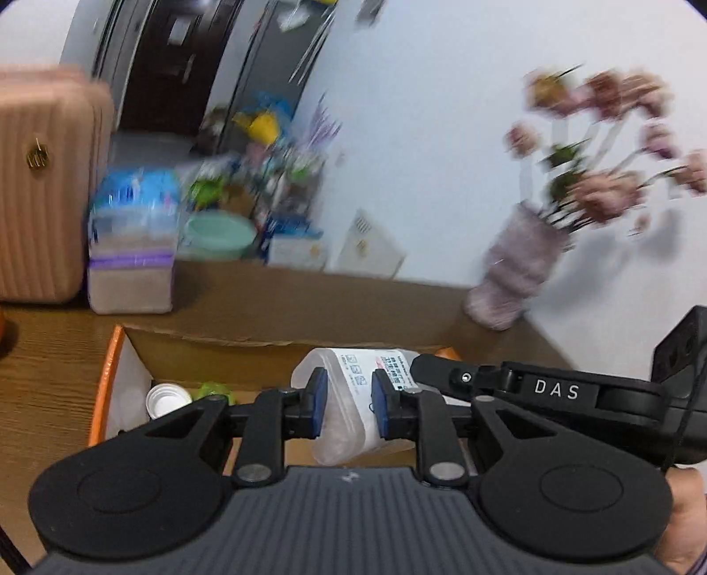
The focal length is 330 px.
* **closest to lens, point (442, 184) or point (336, 94):** Point (442, 184).
* **depth to point (165, 173):** 361 mm.
* **dist point (442, 184) to point (317, 194):** 1041 mm.
* **farthest of point (359, 280) and point (317, 194):** Point (317, 194).
